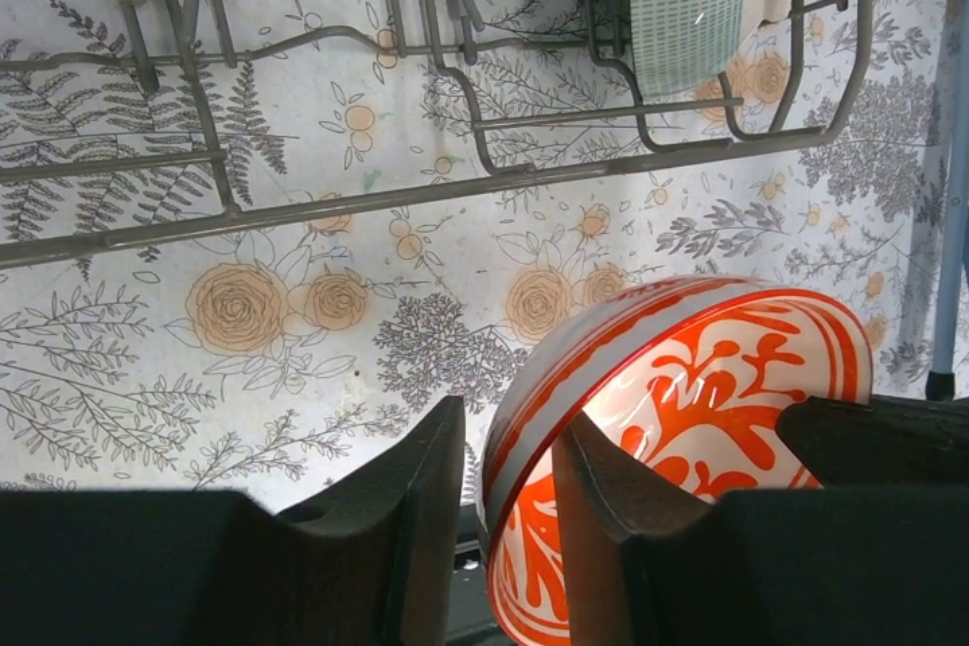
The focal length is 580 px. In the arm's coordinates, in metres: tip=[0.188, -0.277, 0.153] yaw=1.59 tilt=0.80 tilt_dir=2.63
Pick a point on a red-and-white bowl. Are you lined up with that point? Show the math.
Red-and-white bowl: pixel (684, 362)
Spot straight below the gripper: (373, 314)
Error right in the image ≈ 0.061 m
Error up in the image ≈ 0.003 m
Image right, in the arm's axes = (cos(yaw), sin(yaw)) = (cos(1.59), sin(1.59)) = (-0.019, 1.000)
Image up, in the arm's axes = (-sin(yaw), cos(yaw)) = (-1.000, -0.019)
Move = error right * image right + error up * image up = 0.061 * (-0.019, 1.000) + 0.003 * (-1.000, -0.019) = (-0.004, 0.061) m
Goal = tip + move = (0.188, -0.277) + (-0.004, 0.061) = (0.184, -0.216) m
Length of the move = sqrt((-0.004)^2 + 0.061^2) = 0.061 m
Lined up (within 0.02 m)? 0.061 >= 0.02, so no
